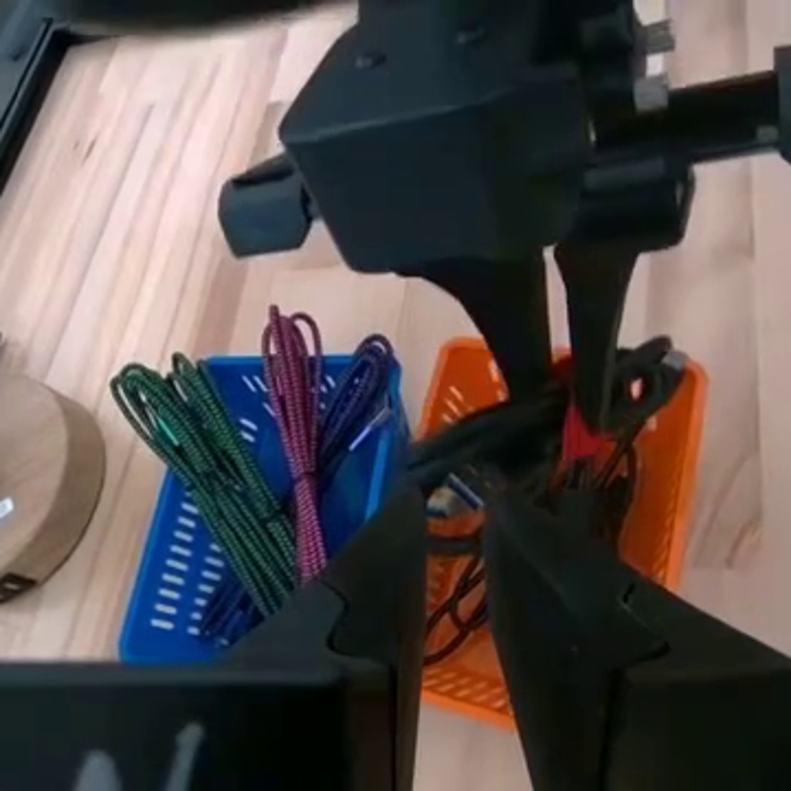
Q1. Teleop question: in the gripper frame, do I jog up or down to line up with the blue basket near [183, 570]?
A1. Down.

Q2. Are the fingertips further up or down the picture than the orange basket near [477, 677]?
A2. Up.

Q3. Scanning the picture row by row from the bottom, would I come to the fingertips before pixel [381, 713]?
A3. No.

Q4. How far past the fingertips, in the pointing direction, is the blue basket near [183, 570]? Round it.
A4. 20 cm.

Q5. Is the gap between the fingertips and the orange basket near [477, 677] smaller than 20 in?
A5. Yes.

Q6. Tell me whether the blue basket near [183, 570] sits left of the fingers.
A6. Yes.

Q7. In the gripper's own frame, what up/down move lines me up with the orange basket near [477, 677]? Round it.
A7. Down: 16 cm.

